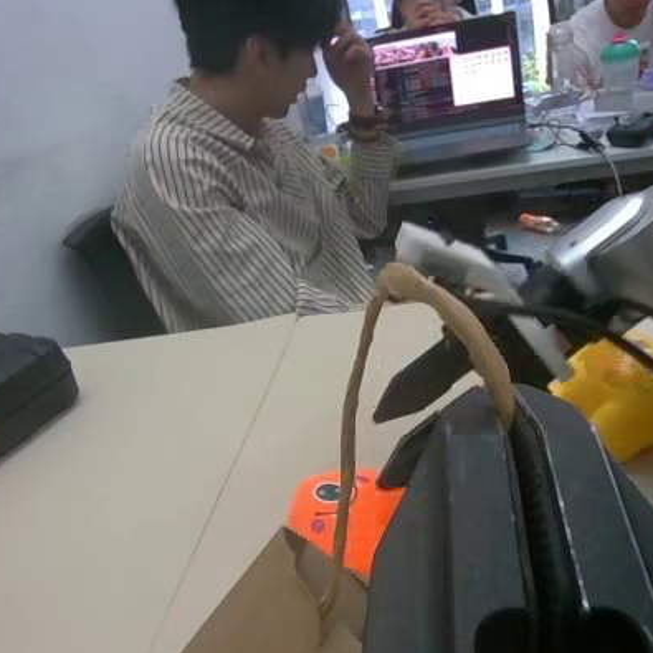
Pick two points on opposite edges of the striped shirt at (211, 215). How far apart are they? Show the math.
True size ≈ 35.6 cm
Edges: (123, 193), (360, 254)
Apparent size = √((360 - 123)² + (254 - 193)²) = 245 px
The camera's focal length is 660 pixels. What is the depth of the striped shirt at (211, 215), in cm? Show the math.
Depth = focal length × true size / apparent size = 660 × 35.6 / 245 = 95.9 cm
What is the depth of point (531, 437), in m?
0.078
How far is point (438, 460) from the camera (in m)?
0.074
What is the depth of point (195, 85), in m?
0.925
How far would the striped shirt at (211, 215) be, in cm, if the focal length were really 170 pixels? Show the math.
Depth = focal length × true size / apparent size = 170 × 35.6 / 245 = 24.7 cm
